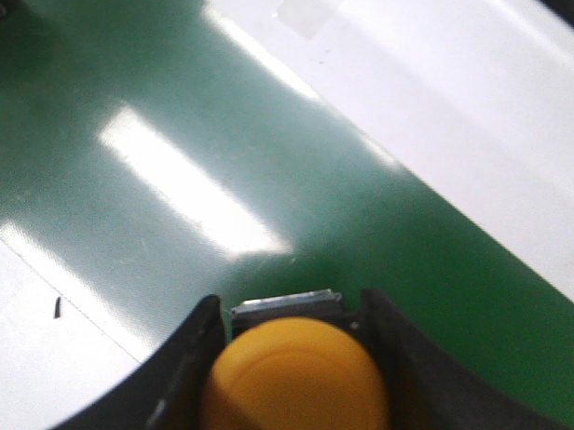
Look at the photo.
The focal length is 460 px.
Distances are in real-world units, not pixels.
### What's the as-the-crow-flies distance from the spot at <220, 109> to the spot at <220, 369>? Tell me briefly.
Looks like 15.8 centimetres.

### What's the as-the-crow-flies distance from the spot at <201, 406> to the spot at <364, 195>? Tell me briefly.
Looks like 14.8 centimetres.

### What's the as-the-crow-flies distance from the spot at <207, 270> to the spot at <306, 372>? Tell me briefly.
Looks like 13.4 centimetres.

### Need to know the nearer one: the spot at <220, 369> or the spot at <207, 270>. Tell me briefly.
The closer one is the spot at <220, 369>.

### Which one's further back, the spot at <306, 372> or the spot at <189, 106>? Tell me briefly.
The spot at <189, 106> is further away.

